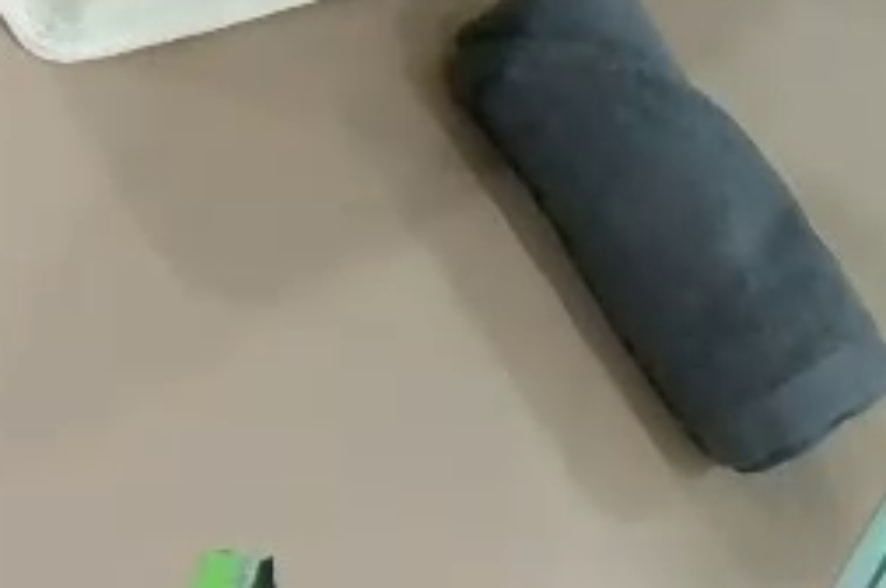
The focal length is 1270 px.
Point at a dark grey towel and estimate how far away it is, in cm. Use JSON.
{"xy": [733, 306], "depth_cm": 46.6}
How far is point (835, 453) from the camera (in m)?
0.584
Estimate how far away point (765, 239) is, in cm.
47.9
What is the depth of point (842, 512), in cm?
56.3
